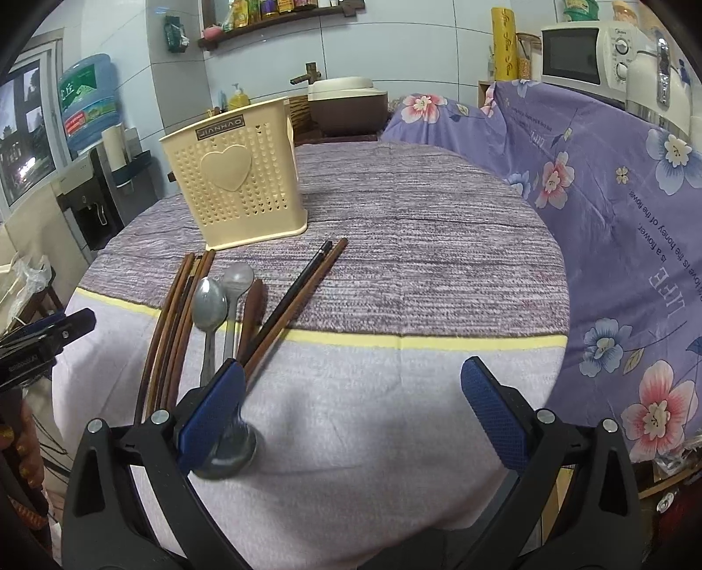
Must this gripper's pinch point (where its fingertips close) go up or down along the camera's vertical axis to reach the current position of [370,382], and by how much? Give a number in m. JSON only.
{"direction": "down", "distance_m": 0.026}

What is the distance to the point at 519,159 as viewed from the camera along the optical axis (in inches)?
26.79

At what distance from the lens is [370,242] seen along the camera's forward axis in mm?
275

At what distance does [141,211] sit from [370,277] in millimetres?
1106

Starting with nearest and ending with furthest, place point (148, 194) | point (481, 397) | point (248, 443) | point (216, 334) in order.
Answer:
point (481, 397)
point (248, 443)
point (216, 334)
point (148, 194)

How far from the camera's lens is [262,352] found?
0.176 metres

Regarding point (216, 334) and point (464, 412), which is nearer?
point (464, 412)

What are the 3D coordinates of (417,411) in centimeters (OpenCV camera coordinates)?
(3.8, 7.6, 14.3)

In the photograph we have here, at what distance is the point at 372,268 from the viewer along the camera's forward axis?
0.244 meters

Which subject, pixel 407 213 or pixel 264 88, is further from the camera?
pixel 264 88

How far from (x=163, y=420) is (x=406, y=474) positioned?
0.391 feet

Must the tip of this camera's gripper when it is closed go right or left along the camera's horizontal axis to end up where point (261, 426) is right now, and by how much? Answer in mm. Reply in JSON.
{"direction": "left", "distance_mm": 57}

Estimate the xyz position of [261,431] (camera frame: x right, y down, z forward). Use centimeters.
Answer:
(-5.5, 9.1, 14.1)

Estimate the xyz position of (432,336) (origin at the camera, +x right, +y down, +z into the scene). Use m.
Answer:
(0.057, 0.038, 0.182)

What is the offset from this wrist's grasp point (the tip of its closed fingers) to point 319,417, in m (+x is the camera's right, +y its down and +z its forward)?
(-0.021, 0.044, 0.018)

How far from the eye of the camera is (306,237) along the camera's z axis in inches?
11.60

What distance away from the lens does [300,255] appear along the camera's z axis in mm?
272

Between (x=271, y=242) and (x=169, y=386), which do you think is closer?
(x=169, y=386)

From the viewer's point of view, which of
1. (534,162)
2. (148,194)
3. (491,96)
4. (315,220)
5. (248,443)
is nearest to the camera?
(248,443)

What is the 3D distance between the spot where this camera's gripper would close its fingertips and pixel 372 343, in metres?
0.057

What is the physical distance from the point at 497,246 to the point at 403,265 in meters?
0.107

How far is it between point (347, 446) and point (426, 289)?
0.137 metres

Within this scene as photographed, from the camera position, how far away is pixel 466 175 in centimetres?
39.2

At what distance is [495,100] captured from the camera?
737 millimetres

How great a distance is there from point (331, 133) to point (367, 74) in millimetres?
518

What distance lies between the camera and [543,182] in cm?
53.8

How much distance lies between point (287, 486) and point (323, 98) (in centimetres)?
81.5
